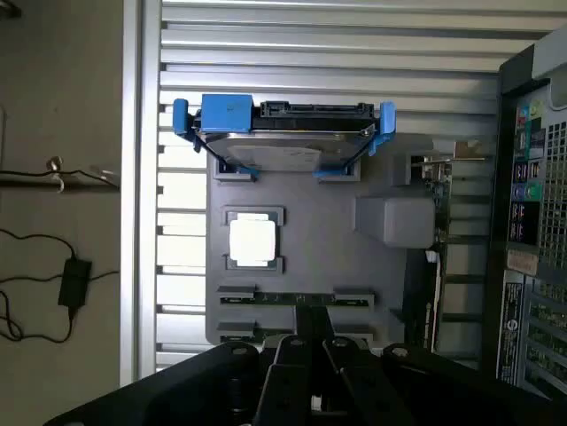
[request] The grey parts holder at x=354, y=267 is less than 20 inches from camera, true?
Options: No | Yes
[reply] Yes
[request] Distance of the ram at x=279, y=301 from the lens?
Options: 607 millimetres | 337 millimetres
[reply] 337 millimetres
